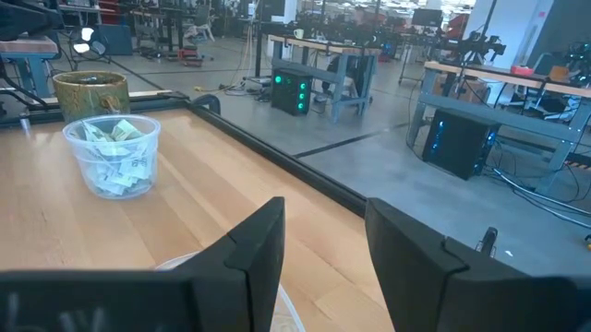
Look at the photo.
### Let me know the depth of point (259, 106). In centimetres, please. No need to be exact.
Depth: 383cm.

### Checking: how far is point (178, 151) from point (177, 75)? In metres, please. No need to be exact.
Estimated: 4.22m.

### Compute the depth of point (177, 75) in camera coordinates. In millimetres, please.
The camera is 4292mm from point (177, 75).

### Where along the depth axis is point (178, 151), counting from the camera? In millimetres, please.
Estimated at 558mm.

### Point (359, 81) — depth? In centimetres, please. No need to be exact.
Approximately 367cm.

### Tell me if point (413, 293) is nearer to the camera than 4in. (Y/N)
Y

